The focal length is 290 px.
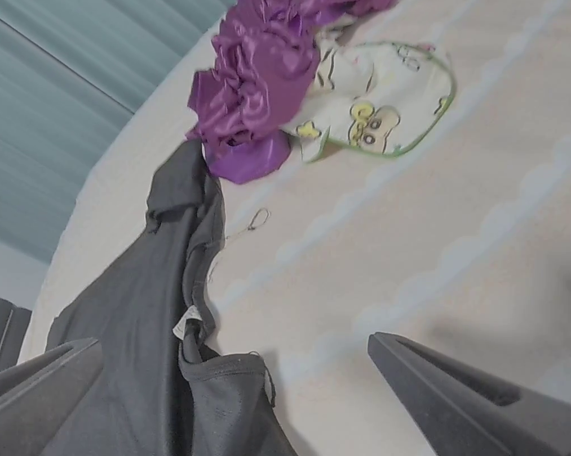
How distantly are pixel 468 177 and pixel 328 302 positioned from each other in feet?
0.368

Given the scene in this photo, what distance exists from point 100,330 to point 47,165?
69.90 inches

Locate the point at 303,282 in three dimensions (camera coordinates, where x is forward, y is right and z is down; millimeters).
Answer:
(202, 13, 37)

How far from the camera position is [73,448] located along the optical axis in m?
0.249

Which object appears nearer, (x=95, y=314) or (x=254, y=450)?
(x=254, y=450)

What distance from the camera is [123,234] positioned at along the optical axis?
469 mm

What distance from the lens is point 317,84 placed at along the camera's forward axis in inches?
7.98

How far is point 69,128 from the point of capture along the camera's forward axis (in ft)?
4.452

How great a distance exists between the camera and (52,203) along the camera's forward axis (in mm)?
1658

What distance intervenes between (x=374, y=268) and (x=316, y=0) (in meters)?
0.279

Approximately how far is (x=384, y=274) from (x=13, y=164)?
2.210m

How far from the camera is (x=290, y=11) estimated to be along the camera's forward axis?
0.898 ft

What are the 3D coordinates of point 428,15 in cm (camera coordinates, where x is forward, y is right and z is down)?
(23.2, 14.9, -19.8)

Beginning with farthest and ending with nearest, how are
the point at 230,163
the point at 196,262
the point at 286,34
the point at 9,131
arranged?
the point at 9,131
the point at 230,163
the point at 196,262
the point at 286,34

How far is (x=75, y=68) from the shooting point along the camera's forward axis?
45.33 inches

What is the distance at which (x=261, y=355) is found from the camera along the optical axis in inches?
7.57

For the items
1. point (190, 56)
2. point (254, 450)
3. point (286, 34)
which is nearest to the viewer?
point (254, 450)

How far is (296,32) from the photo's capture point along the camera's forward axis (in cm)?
21.7

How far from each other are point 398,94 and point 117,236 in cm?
50.0

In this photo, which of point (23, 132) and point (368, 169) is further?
point (23, 132)

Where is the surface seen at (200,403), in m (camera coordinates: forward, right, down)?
(0.169, -0.050, 0.114)

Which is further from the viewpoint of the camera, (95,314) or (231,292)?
(95,314)

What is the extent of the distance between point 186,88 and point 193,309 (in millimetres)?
670
